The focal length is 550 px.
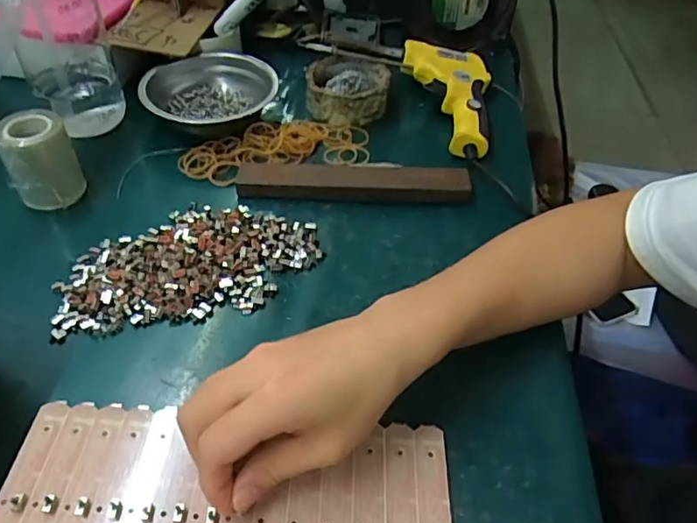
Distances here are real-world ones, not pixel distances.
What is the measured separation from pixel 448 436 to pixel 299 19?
0.560m

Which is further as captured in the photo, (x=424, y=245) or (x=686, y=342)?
(x=686, y=342)

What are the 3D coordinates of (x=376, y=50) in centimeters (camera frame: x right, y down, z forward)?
(2.8, -22.0, 57.3)

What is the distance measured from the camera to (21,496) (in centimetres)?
28.5

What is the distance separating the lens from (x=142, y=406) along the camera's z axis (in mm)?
330

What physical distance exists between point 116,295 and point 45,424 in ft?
0.311

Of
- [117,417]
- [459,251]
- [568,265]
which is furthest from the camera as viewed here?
[459,251]

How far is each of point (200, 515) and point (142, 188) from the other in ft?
1.053

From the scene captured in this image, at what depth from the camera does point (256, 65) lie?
558mm

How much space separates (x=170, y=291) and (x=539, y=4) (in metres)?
0.535

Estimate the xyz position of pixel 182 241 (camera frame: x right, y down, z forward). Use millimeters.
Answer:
(-127, -15, 413)

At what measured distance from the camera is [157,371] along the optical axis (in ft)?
1.149

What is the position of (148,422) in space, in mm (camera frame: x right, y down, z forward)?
(-119, 95, 321)

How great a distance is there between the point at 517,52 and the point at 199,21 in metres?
0.368

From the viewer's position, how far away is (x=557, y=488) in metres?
0.315

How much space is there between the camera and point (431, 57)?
1.866ft

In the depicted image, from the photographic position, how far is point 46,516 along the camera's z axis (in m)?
0.280

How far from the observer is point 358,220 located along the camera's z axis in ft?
1.500

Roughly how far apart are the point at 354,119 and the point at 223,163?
0.136m

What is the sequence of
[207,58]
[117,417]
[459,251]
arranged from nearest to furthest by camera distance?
[117,417], [459,251], [207,58]

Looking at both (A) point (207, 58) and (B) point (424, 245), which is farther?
(A) point (207, 58)

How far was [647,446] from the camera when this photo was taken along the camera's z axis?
3.213 feet

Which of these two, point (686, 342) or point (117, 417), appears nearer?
point (117, 417)
